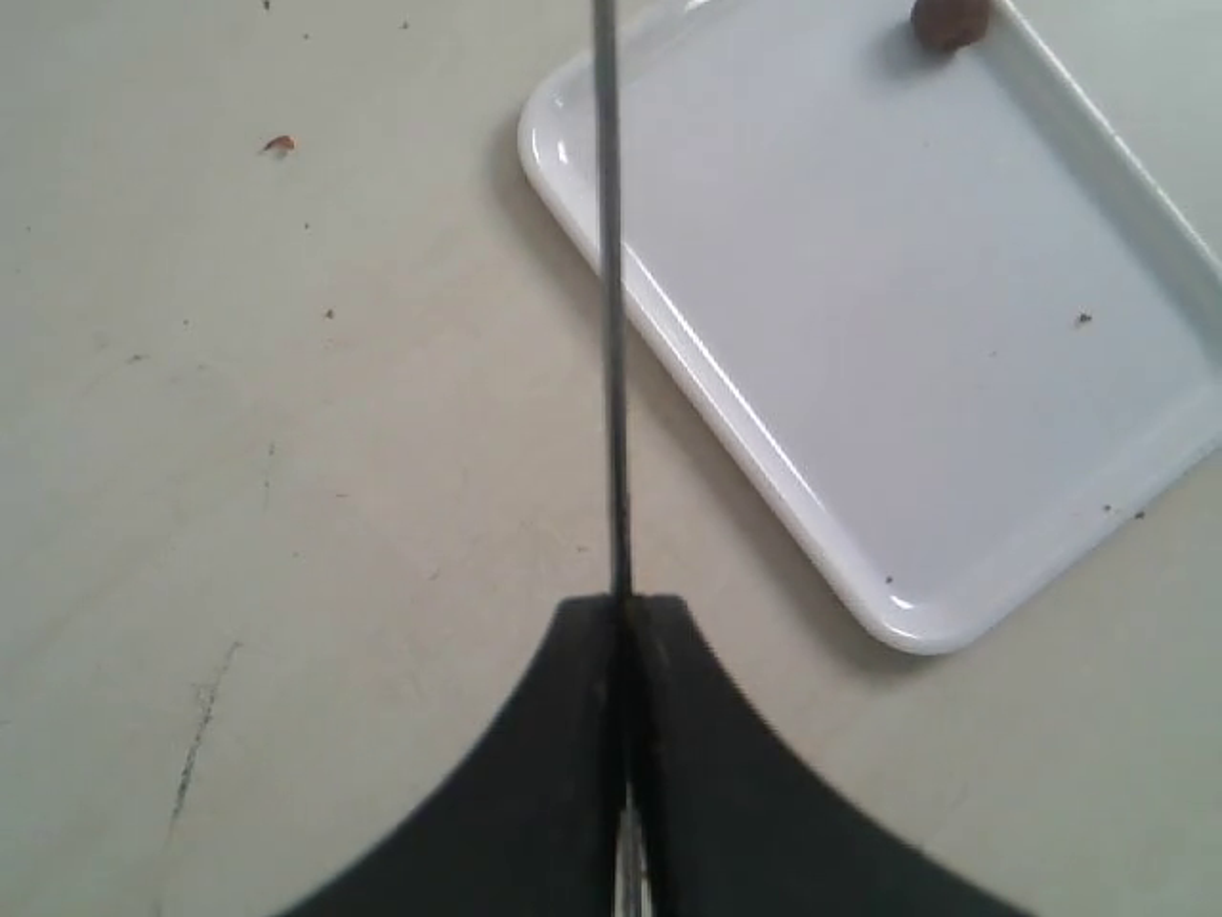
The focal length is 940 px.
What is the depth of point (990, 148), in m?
0.37
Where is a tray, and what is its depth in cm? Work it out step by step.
Position in the image: (923, 291)
Edges: (699, 410), (1096, 109)
Apparent size = √((1096 - 699)² + (410 - 109)²) = 498 px
True size ≈ 19.3 cm
Distance from the camera = focal length · true size / apparent size = 940 · 19.3 / 498 = 36.4 cm
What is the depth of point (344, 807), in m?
0.33
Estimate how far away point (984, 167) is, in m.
0.37
